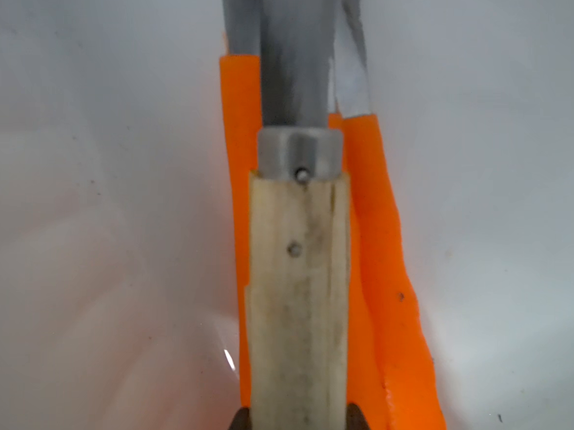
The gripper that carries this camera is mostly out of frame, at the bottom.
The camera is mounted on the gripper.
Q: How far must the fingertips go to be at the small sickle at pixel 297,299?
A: My estimate: 5.2 centimeters.
